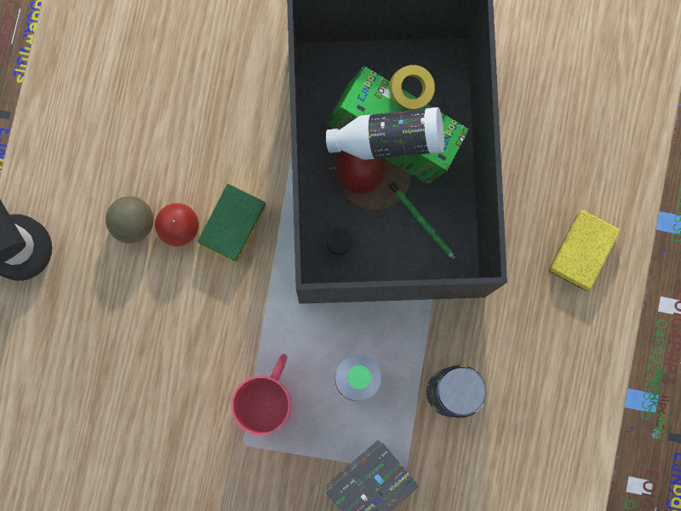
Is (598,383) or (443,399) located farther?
(598,383)

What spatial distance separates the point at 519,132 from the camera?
1811mm

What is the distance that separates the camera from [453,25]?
1.759 metres

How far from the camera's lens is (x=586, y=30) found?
1.830 m

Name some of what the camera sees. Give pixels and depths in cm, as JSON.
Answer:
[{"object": "mug", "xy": [262, 402], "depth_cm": 175.8}, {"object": "bottle", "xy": [390, 134], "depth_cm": 158.7}]

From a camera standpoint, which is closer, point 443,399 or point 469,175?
point 443,399

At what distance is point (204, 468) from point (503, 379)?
0.431 m

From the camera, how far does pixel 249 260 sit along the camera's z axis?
5.856 feet

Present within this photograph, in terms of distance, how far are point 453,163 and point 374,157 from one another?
0.723ft

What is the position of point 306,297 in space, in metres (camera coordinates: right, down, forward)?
(-0.044, 0.056, 1.681)

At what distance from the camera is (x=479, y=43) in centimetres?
169.7

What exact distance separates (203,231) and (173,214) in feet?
0.159

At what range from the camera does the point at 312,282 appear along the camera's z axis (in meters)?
1.779

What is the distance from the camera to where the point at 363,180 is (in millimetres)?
1727

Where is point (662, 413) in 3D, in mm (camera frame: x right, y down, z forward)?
(659, 323, 2603)

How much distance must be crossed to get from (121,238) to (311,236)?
10.34 inches

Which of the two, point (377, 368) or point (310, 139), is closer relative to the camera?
point (377, 368)

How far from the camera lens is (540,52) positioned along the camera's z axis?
1.826 m
